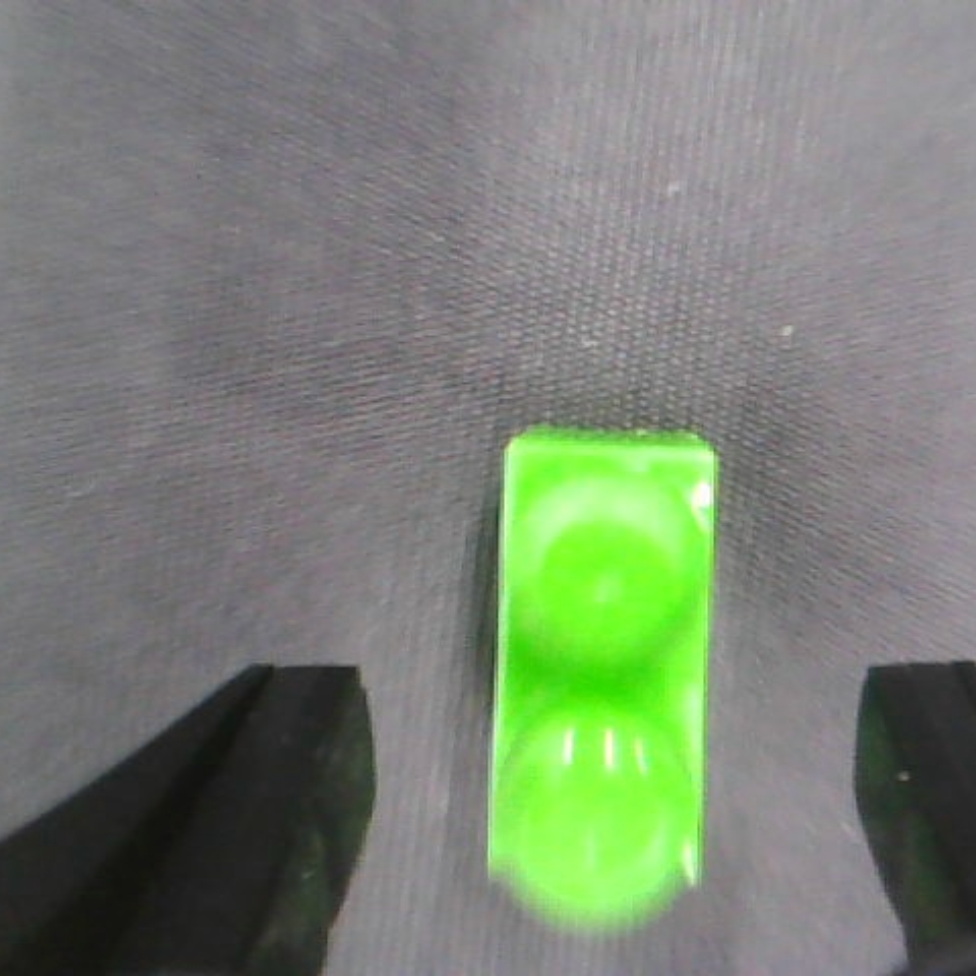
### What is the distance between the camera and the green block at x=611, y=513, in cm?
13.9

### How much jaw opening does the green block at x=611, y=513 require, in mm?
30

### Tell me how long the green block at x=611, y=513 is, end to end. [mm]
71

